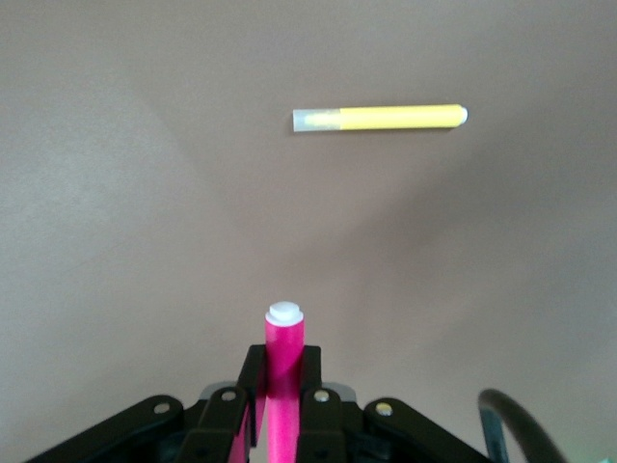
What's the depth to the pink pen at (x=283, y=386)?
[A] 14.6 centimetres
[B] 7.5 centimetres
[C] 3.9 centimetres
A
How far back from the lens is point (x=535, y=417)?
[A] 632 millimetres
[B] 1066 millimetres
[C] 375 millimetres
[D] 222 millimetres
C
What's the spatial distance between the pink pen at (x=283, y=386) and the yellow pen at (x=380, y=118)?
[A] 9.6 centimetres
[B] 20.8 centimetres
B
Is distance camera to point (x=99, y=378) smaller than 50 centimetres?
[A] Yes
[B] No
A
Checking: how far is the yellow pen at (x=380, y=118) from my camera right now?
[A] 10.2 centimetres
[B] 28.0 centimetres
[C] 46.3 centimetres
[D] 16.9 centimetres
B
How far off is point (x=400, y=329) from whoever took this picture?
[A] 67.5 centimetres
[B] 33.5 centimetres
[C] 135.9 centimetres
B
